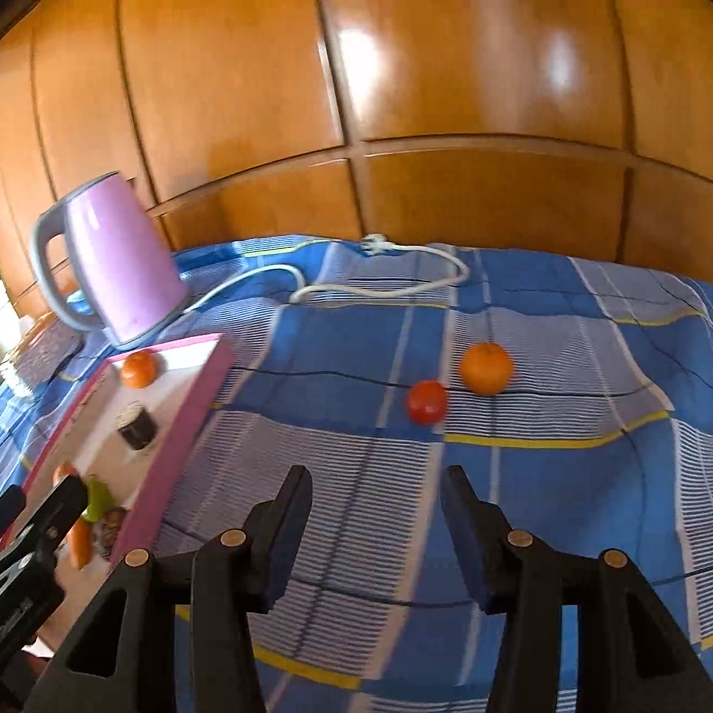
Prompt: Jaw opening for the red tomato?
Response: The red tomato: about 27 mm.

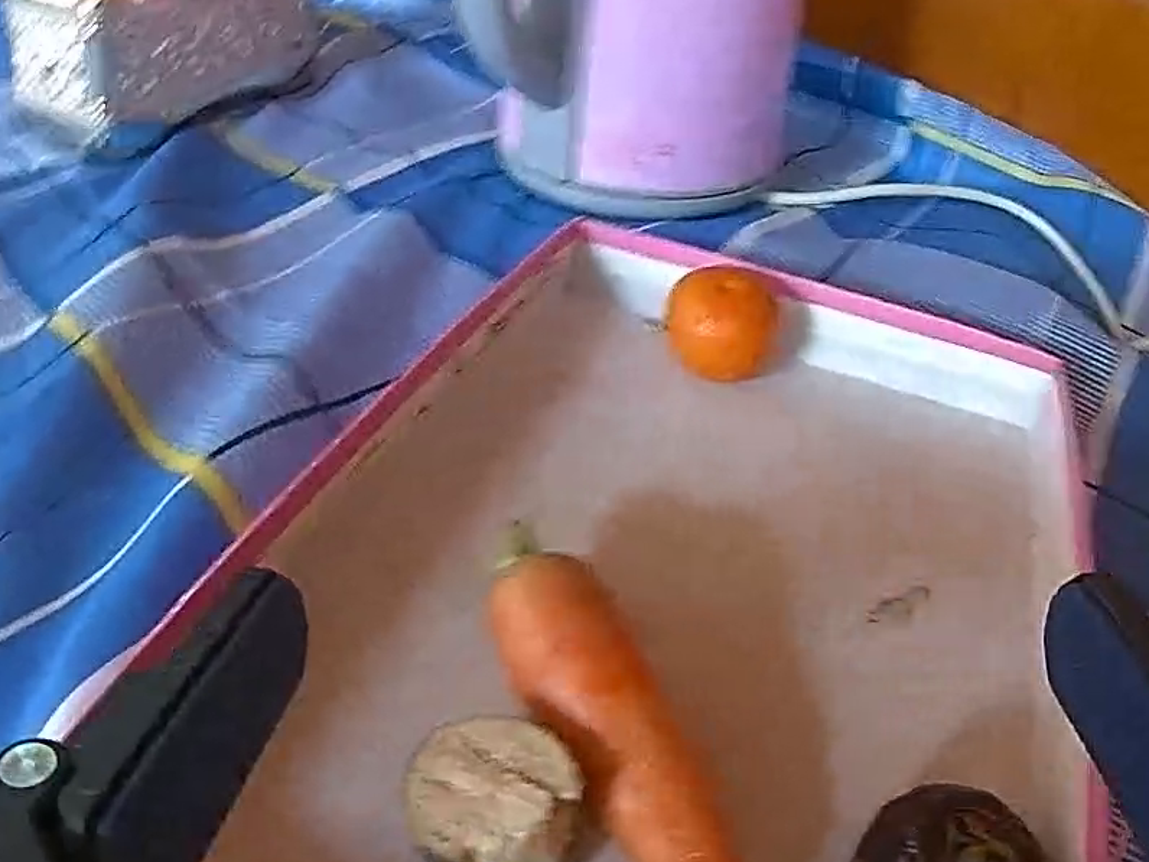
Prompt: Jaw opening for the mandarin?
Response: The mandarin: about 38 mm.

